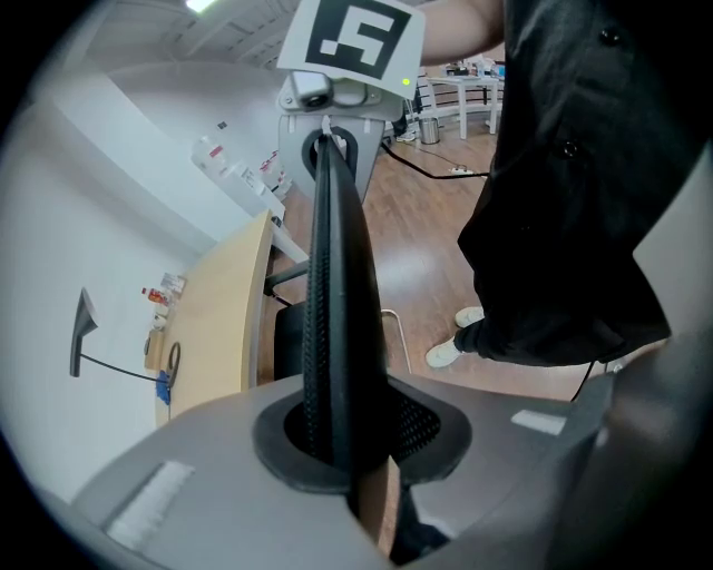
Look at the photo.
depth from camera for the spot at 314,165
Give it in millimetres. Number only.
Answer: 132
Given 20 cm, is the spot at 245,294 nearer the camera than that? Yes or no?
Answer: No
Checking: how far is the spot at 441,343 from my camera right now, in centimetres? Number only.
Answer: 88.0
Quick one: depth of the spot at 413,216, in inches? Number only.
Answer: 51.7
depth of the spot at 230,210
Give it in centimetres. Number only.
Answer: 129.1
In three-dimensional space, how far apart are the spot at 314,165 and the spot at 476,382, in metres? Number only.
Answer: 1.126
